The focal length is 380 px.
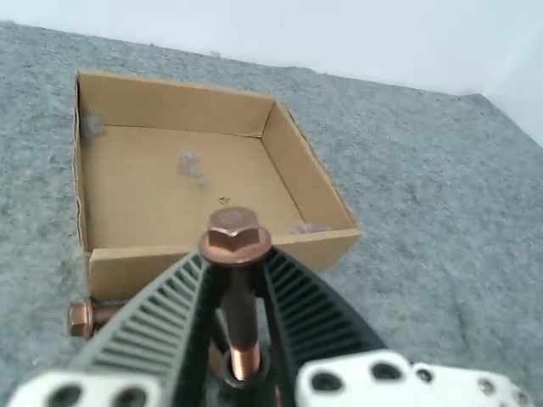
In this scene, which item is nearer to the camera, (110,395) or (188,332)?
(110,395)

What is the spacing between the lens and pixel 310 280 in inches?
4.10

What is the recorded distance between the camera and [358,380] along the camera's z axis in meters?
0.071

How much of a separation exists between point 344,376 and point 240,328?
0.233ft

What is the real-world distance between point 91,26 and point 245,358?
0.451 meters

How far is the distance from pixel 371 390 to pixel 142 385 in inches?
1.61

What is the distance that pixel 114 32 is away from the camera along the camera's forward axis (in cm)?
46.3

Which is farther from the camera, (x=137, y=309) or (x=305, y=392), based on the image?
(x=137, y=309)

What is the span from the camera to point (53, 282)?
225 millimetres

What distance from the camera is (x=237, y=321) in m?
0.134

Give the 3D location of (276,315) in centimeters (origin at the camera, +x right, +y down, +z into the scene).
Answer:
(0.1, 2.7, 9.5)

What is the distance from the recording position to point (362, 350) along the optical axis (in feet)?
0.266

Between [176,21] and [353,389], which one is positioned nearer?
[353,389]

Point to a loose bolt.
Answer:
(81, 318)

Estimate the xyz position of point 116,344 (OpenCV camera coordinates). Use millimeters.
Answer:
(-33, 30, 83)

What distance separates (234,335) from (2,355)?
131 millimetres

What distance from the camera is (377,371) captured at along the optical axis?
0.075m

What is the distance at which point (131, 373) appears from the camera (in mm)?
76
